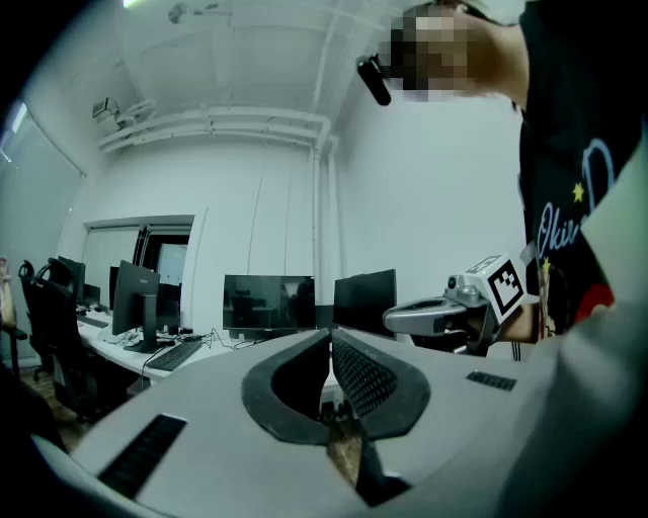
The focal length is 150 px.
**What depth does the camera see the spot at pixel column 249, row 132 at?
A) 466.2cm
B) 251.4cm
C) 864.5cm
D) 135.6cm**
D

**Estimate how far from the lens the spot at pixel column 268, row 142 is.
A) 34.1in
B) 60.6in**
B

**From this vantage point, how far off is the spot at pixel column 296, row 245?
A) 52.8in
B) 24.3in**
A

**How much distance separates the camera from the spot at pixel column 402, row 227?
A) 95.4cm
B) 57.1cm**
A

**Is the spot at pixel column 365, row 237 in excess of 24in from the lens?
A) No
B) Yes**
B

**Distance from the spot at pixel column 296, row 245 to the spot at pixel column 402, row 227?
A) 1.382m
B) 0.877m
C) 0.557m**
B

